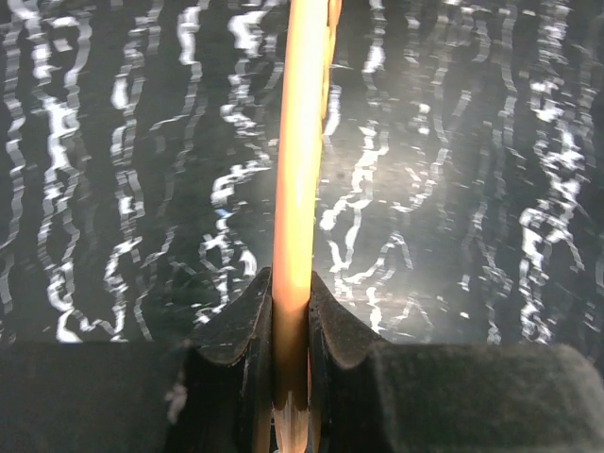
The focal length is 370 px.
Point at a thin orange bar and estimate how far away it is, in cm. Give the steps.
Pixel: (305, 52)
Opposite edges: (274, 225), (313, 226)
Apparent size = √((313 - 274)² + (226 - 225)²) = 39 px
Actual size ≈ 1.2 cm
Distance from the camera = focal length · actual size / apparent size = 370 · 1.2 / 39 = 11.4 cm
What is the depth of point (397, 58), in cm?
36.0
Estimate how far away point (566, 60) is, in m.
0.378
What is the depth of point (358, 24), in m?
0.353
